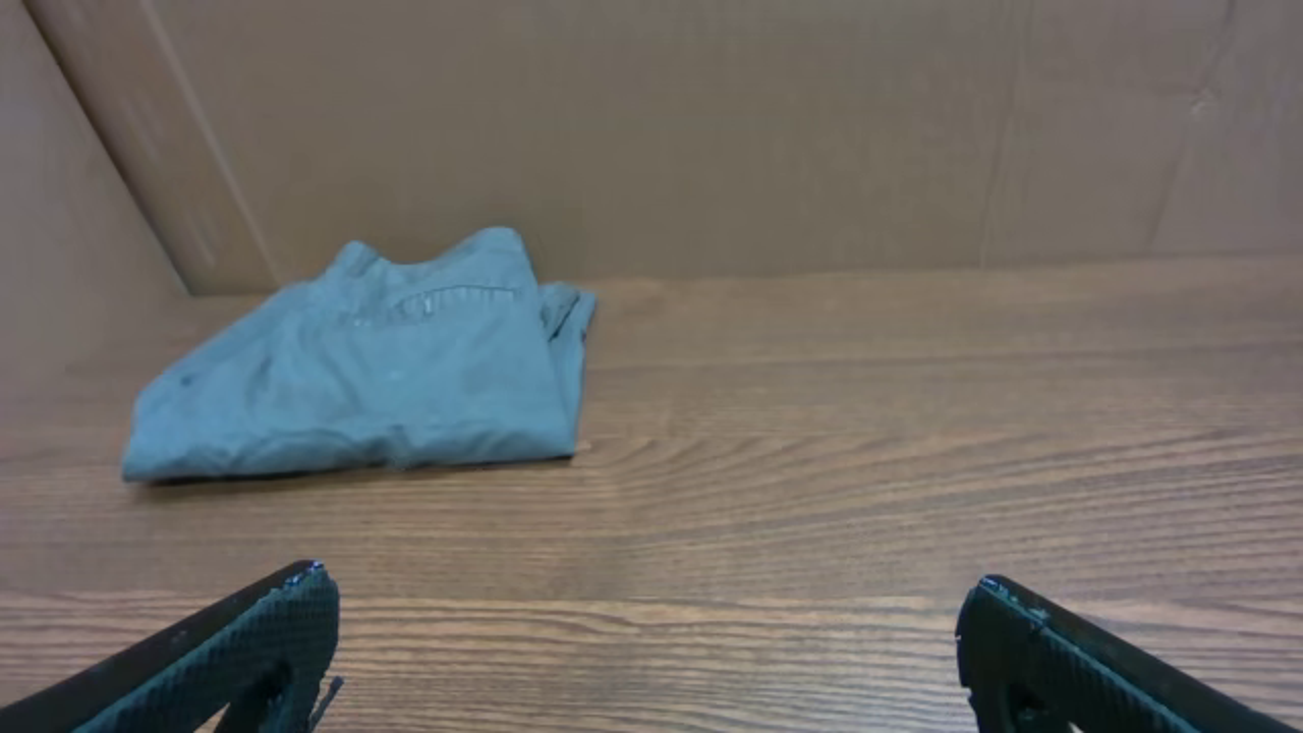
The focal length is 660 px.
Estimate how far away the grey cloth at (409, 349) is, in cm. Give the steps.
Real size ≈ 27.6 cm
Edges: (173, 364), (584, 339)
Apparent size = sqrt((584 - 173)^2 + (364 - 339)^2) = 412 px
Depth = focal length * real size / apparent size = 660 * 27.6 / 412 = 44.2 cm
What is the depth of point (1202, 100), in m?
0.506
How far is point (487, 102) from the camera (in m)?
0.540
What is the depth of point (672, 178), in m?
0.564
